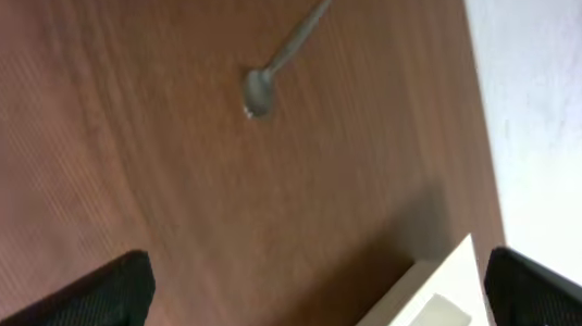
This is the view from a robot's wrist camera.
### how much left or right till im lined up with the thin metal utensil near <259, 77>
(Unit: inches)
It's 1.7 in left.

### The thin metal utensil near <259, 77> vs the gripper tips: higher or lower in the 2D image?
In the 2D image, the thin metal utensil near <259, 77> appears higher than the gripper tips.

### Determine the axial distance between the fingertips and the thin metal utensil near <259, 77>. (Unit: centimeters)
Roughly 17.4 cm ahead of the tips.

